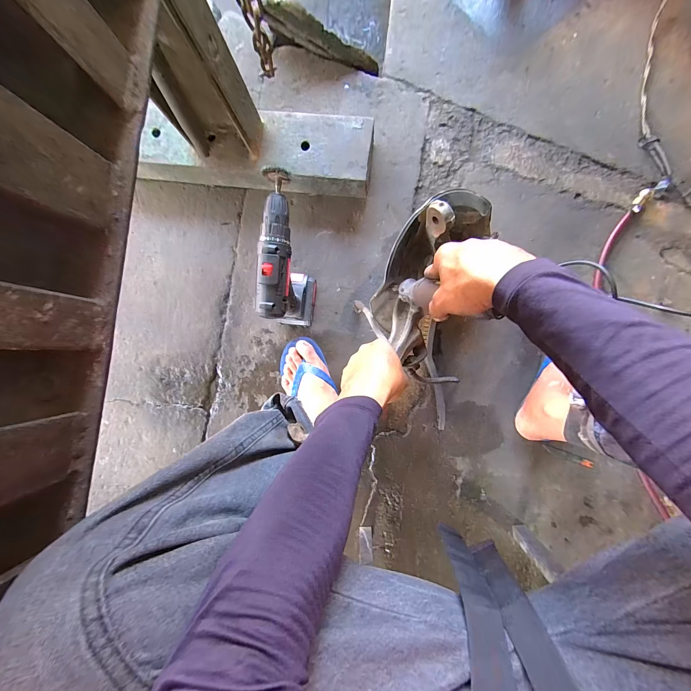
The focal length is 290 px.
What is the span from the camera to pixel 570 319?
0.680ft

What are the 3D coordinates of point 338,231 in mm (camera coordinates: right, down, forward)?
(-15, -251, 644)

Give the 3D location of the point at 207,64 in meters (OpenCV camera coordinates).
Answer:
(-0.191, -0.391, 0.408)

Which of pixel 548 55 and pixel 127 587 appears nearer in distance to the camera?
pixel 127 587

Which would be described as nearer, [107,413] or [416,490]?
[416,490]

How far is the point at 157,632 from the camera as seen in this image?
180mm

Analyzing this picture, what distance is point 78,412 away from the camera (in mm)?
230

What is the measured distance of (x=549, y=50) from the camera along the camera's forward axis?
62.0 centimetres

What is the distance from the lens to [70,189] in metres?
0.199

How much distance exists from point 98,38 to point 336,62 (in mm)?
639

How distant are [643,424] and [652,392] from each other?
0.067ft

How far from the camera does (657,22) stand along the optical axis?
0.607 meters

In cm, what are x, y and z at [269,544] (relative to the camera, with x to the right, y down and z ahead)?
(-5.0, 13.1, 19.3)

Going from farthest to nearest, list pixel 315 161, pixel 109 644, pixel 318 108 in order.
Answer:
pixel 318 108, pixel 315 161, pixel 109 644

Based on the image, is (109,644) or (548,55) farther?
(548,55)

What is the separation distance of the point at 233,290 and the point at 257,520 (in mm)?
550

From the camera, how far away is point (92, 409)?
0.235m

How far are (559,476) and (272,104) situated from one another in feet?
3.330

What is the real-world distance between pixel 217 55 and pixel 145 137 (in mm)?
307

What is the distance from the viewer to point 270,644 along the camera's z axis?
0.534ft

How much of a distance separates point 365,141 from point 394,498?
0.728 metres

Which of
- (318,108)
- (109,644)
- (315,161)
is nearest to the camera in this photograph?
(109,644)

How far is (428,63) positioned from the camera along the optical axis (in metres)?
0.637
